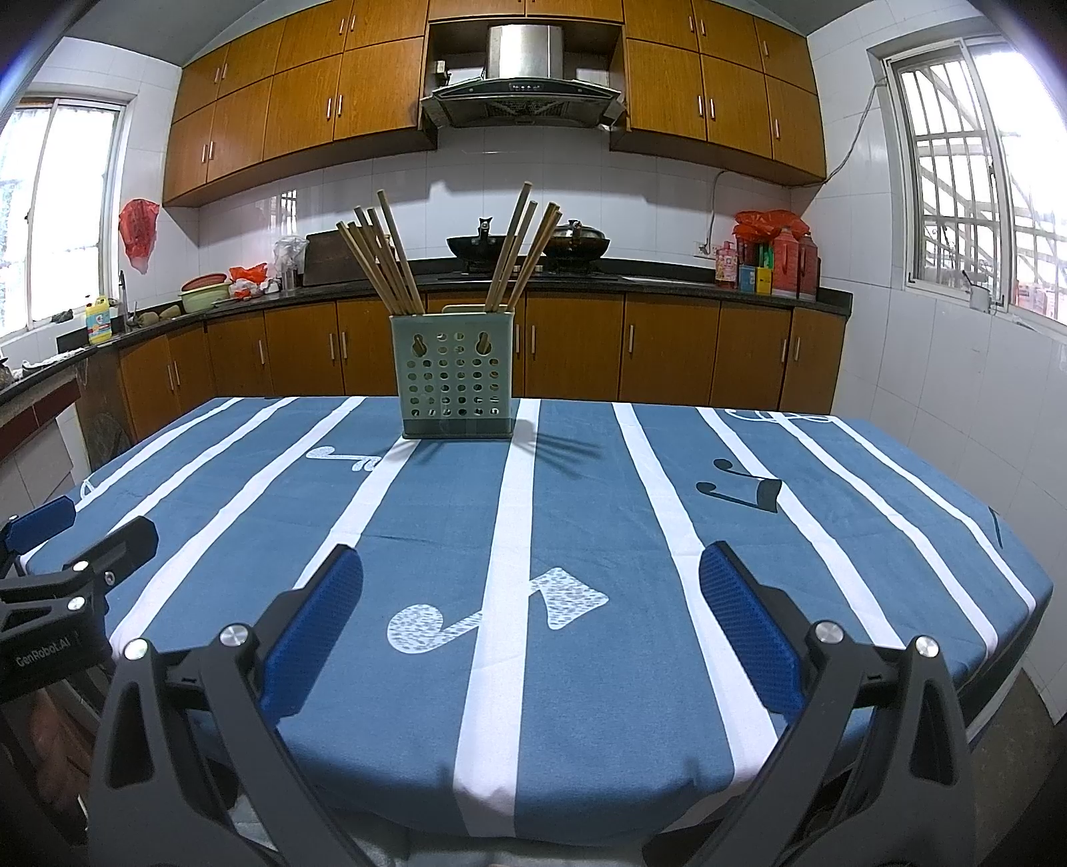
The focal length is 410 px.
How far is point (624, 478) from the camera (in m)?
0.391
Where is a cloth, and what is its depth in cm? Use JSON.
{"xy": [531, 669], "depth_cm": 19.4}
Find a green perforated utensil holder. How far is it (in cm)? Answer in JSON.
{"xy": [453, 356], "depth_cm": 43.1}
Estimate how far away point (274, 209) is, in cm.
175.9
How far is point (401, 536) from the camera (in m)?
0.299
